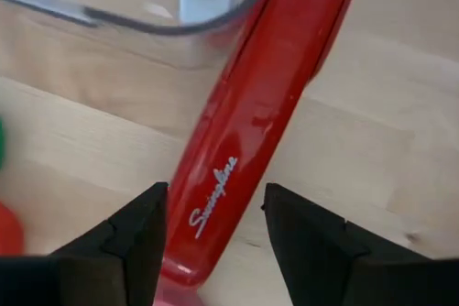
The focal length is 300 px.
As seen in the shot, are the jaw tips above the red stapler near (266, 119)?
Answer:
No.
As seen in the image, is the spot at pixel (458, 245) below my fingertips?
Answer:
Yes.
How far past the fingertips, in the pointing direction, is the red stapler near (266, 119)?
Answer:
Looks like 0.027 m.
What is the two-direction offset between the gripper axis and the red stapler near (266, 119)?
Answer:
You'd move 0.021 m to the right and 0.022 m up.
